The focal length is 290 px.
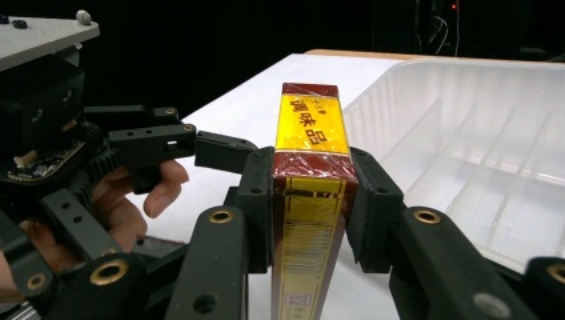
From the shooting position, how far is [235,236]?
0.202ft

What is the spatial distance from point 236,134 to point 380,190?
0.364 meters

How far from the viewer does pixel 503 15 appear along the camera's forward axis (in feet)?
4.476

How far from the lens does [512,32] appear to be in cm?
132.4

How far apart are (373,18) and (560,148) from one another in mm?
1358

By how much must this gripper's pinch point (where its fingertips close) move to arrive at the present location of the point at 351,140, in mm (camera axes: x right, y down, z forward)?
(47, -22, 122)

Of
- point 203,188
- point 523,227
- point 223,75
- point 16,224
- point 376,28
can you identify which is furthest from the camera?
point 376,28

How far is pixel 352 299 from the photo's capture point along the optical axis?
0.199 meters

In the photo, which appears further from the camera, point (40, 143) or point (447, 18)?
point (447, 18)

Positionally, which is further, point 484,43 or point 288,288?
point 484,43

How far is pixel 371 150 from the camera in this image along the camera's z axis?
0.257 metres

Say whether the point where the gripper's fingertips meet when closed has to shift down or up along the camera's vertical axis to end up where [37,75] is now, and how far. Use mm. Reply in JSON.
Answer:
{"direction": "up", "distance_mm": 43}

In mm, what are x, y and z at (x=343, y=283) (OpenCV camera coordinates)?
(44, 90, 210)

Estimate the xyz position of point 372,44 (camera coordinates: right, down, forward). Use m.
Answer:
(0.451, -0.573, 1.438)

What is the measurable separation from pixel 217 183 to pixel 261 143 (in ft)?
0.276

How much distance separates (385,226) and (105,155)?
14.6 centimetres

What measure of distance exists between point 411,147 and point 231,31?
1.186 meters

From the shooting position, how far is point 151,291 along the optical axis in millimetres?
62

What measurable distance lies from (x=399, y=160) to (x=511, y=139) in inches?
3.67

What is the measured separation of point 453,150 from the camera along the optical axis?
0.728 feet

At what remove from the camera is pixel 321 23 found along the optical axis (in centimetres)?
147.7

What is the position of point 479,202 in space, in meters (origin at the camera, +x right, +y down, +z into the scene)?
(0.157, 0.034, 0.230)

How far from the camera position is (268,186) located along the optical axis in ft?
0.261

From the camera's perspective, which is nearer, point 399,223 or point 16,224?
point 399,223

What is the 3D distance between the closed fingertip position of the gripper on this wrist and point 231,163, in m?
0.085

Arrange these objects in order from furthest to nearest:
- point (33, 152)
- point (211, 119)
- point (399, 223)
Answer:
point (211, 119) > point (33, 152) > point (399, 223)

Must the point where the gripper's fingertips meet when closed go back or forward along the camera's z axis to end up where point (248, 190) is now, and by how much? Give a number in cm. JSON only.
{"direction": "back", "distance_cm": 3.7}
